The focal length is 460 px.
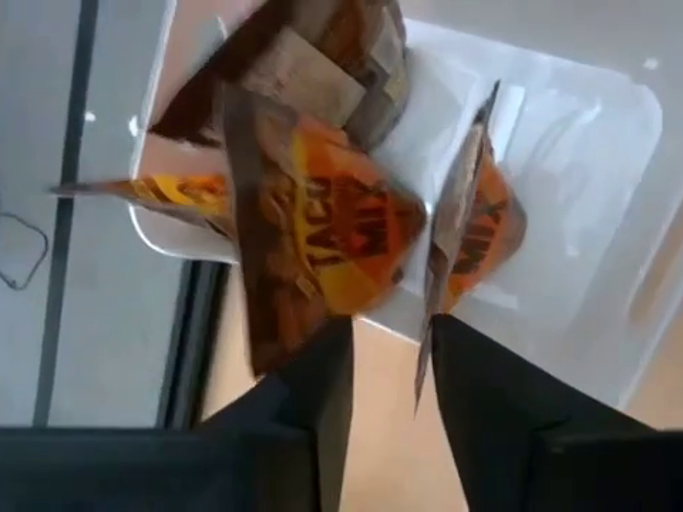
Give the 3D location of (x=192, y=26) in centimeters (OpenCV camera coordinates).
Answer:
(-6.0, -9.2, 18.7)

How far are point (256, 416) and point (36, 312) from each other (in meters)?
1.86

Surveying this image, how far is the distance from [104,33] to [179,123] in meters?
1.50

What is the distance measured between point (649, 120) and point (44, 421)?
1.98m

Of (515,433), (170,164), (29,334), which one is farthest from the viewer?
(29,334)

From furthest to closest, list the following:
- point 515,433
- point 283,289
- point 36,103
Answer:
point 36,103 > point 283,289 > point 515,433

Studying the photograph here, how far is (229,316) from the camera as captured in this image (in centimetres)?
27.4

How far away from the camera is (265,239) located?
13.4cm

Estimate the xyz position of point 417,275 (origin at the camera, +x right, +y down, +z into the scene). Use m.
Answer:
(0.038, 0.010, 0.229)

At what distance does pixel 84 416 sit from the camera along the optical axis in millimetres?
1565

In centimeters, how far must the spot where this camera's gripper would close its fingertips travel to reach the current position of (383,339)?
13.5

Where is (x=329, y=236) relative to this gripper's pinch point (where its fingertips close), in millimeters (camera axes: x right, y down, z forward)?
(-16, -27, 57)

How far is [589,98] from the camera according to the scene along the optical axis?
0.643 ft

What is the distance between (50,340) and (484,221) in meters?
1.78

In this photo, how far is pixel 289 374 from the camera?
7.3 centimetres

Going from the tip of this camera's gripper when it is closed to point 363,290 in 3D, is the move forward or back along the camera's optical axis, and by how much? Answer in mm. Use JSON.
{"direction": "forward", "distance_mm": 79}

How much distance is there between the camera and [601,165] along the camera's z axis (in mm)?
196

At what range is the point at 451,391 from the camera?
8.9cm

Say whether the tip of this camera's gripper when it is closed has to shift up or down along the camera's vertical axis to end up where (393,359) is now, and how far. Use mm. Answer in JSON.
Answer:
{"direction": "down", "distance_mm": 34}

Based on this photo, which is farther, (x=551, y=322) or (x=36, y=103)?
(x=36, y=103)

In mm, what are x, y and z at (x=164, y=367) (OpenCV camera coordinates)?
(-104, 65, 270)

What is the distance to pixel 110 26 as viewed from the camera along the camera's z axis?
1.34 m

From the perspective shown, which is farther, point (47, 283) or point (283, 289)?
point (47, 283)

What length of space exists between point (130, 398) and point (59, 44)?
1.12 m

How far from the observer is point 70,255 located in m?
1.50

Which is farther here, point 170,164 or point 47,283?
point 47,283

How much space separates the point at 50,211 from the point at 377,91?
1629mm
